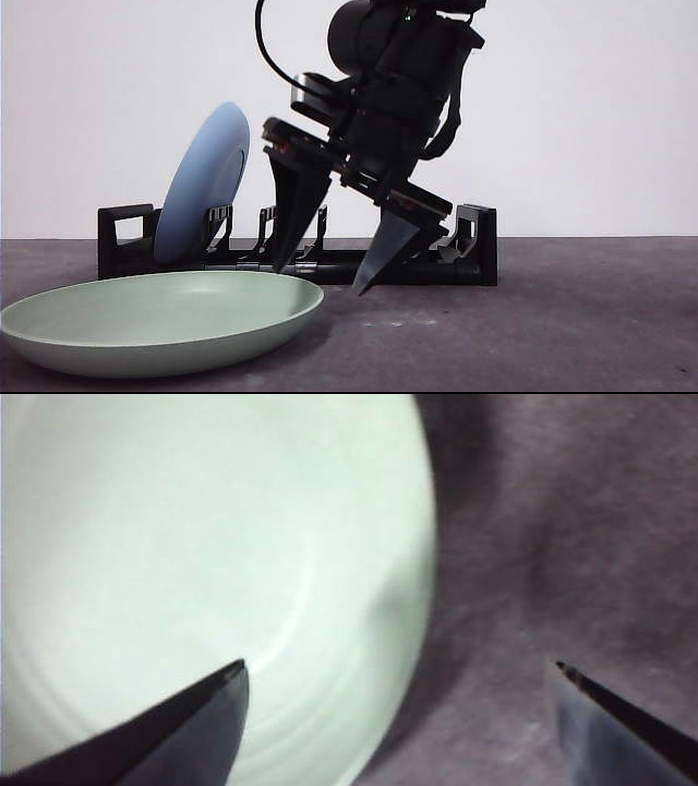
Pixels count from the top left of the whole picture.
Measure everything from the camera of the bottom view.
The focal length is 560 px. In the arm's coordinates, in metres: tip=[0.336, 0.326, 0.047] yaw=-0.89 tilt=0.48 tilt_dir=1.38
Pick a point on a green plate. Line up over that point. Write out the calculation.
Green plate: pixel (200, 543)
Where the gripper would land: (418, 668)
Gap right in the picture ≈ -0.080 m
Gap up in the picture ≈ 0.031 m
Picture right, in the arm's axes = (cos(yaw), sin(yaw)) = (cos(-0.89), sin(-0.89)) = (0.629, -0.777)
Picture up, in the arm's axes = (-sin(yaw), cos(yaw)) = (0.777, 0.629)
Move = gap right · picture right + gap up · picture up = -0.080 · (0.629, -0.777) + 0.031 · (0.777, 0.629) = (-0.026, 0.082) m
Target = tip + move = (0.336, 0.326) + (-0.026, 0.082) = (0.310, 0.408) m
Length of the move = √((-0.026)² + 0.082²) = 0.086 m
Lined up to begin with (within 0.02 m)? 0.086 ≥ 0.02, so no
